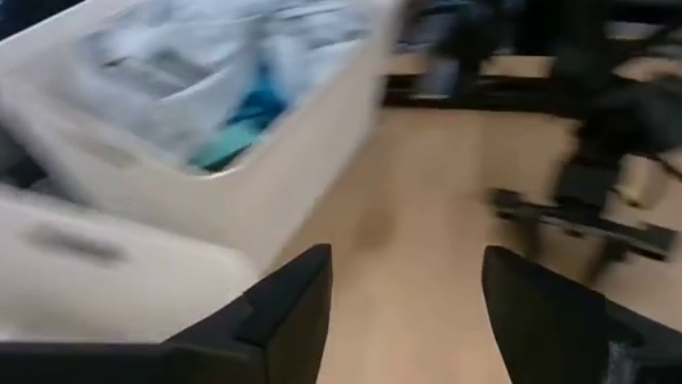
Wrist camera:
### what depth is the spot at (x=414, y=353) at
41.2 cm.

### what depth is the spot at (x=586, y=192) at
39.6 cm.

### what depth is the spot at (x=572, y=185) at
40.6 cm.

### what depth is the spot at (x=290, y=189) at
44.8 cm.

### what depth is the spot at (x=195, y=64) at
42.5 cm.

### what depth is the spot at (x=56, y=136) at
38.5 cm.

